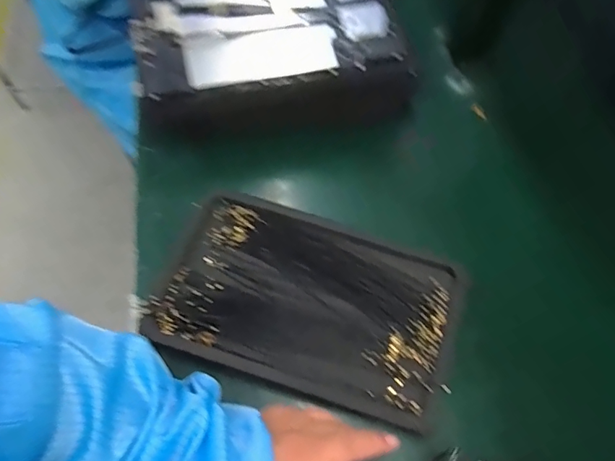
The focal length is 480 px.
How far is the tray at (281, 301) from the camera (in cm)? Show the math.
Endpoints: (175, 258), (448, 357)
True size: about 24.5 cm
Size in the image = sqrt((448 - 175)^2 + (357 - 258)^2) = 290 px
Distance from the camera = focal length * true size / size in the image = 480 * 24.5 / 290 = 40.6 cm
